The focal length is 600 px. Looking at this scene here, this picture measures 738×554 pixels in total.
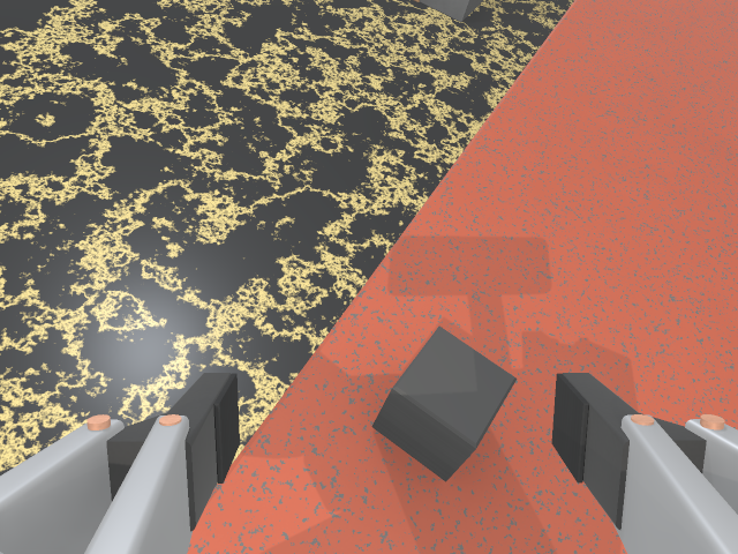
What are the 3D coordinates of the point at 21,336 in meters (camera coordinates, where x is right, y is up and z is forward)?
(-0.648, -0.111, 1.121)

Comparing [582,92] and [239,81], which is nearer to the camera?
[582,92]

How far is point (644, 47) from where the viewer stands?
0.488 meters

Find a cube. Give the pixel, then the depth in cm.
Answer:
(444, 403), 20.8 cm

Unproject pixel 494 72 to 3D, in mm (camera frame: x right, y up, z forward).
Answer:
(428, 700, 2056)

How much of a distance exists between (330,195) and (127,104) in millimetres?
586

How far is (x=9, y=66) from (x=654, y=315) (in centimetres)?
174.5

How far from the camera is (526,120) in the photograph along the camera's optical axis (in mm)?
387

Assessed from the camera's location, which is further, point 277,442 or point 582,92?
point 582,92

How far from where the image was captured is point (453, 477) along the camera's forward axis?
0.229m

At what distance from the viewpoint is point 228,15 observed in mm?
1918

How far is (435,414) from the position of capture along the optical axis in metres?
0.205

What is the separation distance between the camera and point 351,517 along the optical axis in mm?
212

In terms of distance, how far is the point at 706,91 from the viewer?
1.524 feet

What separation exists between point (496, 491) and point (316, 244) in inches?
47.57

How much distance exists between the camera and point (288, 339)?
1241 millimetres

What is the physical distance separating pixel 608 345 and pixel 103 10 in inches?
76.29

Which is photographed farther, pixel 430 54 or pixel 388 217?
pixel 430 54
